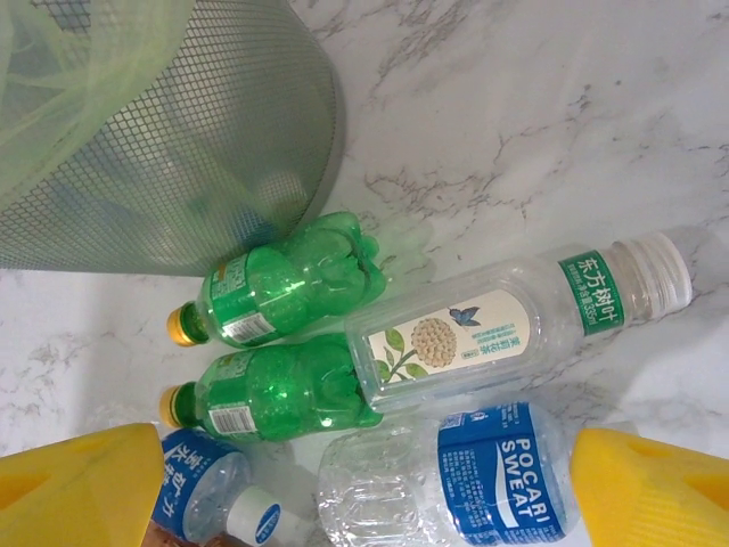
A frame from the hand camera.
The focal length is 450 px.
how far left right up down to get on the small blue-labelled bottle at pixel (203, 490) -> Left by 10.3 cm, down by 16.7 cm.
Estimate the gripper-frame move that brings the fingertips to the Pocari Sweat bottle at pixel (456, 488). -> Right by 4.1 cm, down by 10.2 cm, forward by 7.7 cm.
